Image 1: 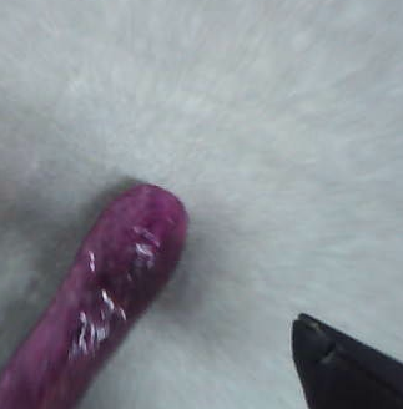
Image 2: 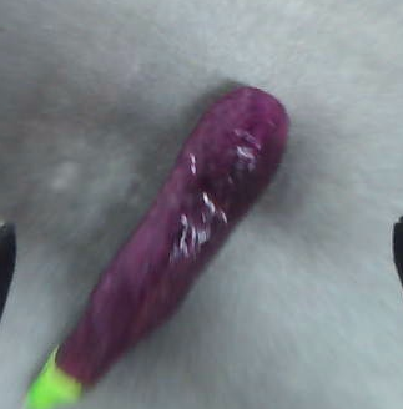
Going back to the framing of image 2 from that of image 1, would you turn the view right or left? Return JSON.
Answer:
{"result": "left"}
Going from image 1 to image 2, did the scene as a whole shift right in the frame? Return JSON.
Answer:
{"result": "yes"}
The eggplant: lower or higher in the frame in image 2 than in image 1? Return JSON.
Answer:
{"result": "higher"}
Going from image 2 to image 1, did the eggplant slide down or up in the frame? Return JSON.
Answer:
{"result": "down"}
